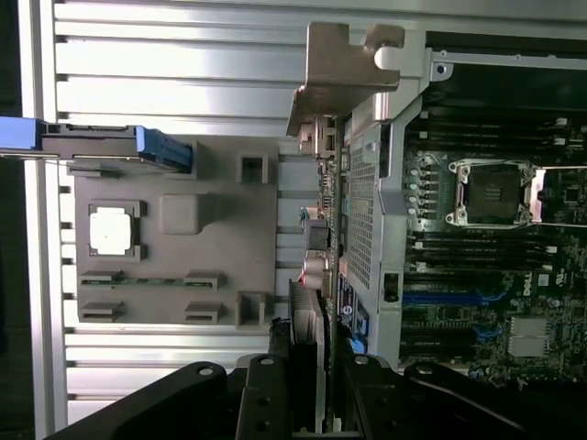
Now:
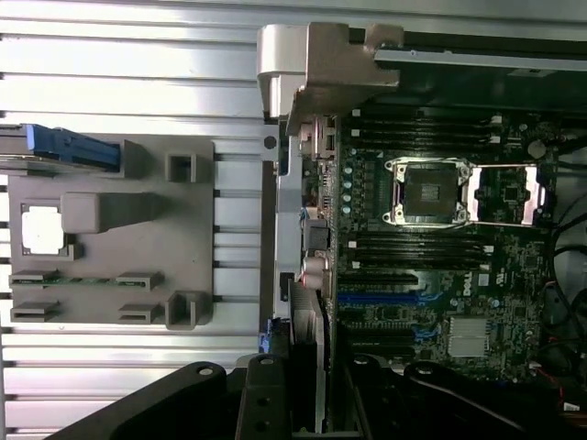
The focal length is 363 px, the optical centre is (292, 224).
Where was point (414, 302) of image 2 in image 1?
[476, 302]
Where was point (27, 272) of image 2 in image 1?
[94, 273]
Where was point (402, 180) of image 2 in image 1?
[465, 181]
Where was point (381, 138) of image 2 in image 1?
[445, 140]
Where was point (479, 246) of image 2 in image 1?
[540, 246]
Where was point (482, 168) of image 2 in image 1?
[546, 169]
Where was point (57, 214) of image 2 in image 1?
[125, 214]
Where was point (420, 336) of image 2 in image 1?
[482, 336]
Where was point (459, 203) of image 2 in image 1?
[521, 205]
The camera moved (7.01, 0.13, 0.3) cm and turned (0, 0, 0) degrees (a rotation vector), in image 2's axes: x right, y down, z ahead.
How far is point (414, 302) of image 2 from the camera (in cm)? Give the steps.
Match in image 1: (476, 302)
Lens distortion: small
Corrected for the turn = (476, 302) rotated by (0, 0, 0) degrees = (476, 302)
Shift in x = 476 - 414 = 62 px
Pixels from centre = 476 - 292 = 184 px
Depth = (focal length * move right - pixels from centre * move ahead) / shift = (363 * 7.01 - 184 * 0.3) / 62 = (2544.63 - 55.2) / 62 = 2489.43 / 62 = 40.2 cm
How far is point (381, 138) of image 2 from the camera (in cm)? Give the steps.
Match in image 1: (445, 140)
Lens distortion: small
Corrected for the turn = (445, 140) rotated by (0, 0, 0) degrees = (445, 140)
Shift in x = 445 - 381 = 64 px
Pixels from centre = 445 - 292 = 153 px
Depth = (focal length * move right - pixels from centre * move ahead) / shift = (363 * 7.01 - 153 * 0.3) / 64 = (2544.63 - 45.9) / 64 = 2498.73 / 64 = 39.0 cm
